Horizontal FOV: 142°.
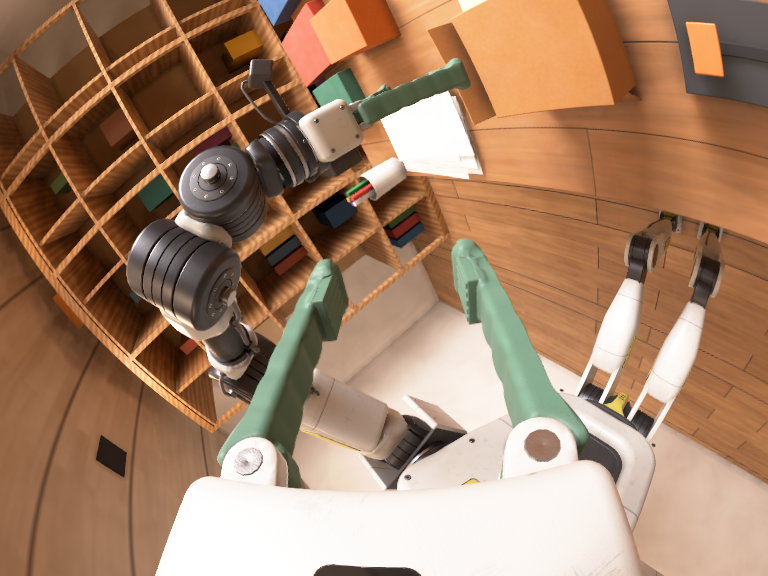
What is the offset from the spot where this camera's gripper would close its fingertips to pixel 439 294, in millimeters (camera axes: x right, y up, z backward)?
(615, -80, -3268)

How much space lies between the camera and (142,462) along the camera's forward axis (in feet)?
4.305

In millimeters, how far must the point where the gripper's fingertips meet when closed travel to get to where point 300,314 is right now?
63

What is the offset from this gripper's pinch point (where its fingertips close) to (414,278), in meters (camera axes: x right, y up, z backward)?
(0.314, 0.094, -3.092)

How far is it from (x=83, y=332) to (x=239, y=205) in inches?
98.31

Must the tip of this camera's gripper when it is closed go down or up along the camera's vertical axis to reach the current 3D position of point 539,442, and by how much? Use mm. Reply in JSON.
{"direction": "down", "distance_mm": 43}

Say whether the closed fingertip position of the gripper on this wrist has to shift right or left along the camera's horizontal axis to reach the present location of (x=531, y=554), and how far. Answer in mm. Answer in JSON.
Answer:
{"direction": "right", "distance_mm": 16}

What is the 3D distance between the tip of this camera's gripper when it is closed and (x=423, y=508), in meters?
0.138

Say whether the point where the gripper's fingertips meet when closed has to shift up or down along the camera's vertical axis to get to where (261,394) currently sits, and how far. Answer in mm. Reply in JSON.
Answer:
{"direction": "down", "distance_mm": 43}

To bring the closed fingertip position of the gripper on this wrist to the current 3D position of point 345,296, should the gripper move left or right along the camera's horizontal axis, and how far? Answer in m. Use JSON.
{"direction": "left", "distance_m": 0.030}

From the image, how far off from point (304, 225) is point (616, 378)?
228.0 cm

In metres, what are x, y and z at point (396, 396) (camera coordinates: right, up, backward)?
(0.118, -1.028, -2.817)

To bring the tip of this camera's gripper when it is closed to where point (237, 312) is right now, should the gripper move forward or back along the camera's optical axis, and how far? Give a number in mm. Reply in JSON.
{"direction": "forward", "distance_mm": 98}

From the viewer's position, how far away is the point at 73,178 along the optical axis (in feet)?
3.271

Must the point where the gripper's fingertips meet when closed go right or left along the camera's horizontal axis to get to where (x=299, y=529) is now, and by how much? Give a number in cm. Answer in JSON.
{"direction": "left", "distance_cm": 2.4}

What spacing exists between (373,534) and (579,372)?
2642mm

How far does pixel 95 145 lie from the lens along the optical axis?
1321 mm

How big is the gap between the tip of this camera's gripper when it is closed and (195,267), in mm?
153

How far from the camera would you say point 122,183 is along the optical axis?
60.35 inches

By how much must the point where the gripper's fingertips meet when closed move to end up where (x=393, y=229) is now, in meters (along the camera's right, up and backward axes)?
(0.067, 0.456, -2.246)
